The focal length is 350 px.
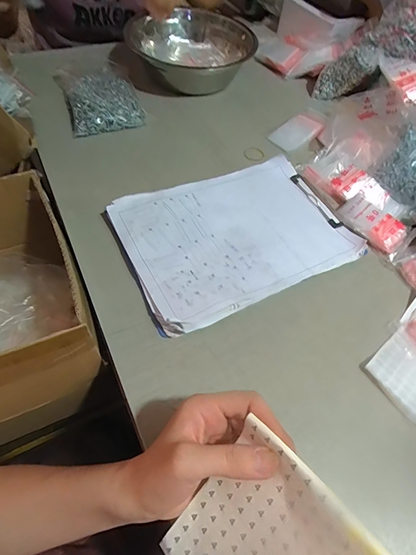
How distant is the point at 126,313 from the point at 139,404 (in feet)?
0.35

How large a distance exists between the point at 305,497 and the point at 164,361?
191 mm

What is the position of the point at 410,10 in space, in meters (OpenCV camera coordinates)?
(0.345, -0.453, 0.589)

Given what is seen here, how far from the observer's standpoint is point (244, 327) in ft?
1.32

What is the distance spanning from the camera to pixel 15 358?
32.8cm

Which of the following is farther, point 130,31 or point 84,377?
point 130,31

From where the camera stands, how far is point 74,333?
34.3 centimetres

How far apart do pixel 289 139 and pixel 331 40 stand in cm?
28.2

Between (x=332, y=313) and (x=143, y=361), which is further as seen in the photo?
(x=332, y=313)

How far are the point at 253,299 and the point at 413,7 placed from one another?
59.3 cm

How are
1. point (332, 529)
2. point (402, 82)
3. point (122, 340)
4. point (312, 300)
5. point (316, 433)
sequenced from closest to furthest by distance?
point (332, 529), point (316, 433), point (122, 340), point (312, 300), point (402, 82)

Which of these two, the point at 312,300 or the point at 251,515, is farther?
the point at 312,300

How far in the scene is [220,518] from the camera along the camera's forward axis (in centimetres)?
26.6

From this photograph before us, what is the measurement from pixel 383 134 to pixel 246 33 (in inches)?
12.84

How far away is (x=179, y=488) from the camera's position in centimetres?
23.9

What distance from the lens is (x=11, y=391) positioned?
0.36 meters

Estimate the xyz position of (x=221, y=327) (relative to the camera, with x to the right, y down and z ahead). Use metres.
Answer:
(0.015, 0.058, 0.398)

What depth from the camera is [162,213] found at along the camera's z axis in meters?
0.47

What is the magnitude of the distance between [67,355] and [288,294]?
10.27 inches

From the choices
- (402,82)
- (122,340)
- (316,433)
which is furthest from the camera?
(402,82)

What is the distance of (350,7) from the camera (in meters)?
0.76

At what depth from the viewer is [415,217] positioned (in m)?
0.49

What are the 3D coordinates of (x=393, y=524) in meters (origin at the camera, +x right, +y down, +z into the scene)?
(0.165, 0.220, 0.308)
